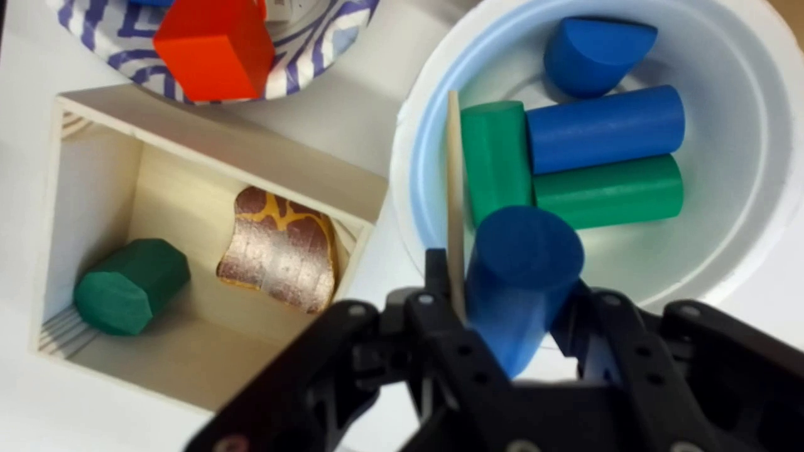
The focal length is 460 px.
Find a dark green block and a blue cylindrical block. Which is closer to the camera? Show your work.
Dark green block: pixel (135, 285), depth ~ 23.4 cm
Blue cylindrical block: pixel (526, 251), depth ~ 13.3 cm
Compare the depths: 13.3 < 23.4
Closer: blue cylindrical block
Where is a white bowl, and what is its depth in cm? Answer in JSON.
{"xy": [732, 113], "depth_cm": 19.8}
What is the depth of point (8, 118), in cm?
24.6
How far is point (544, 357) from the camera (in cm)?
28.4
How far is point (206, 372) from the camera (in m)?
0.25
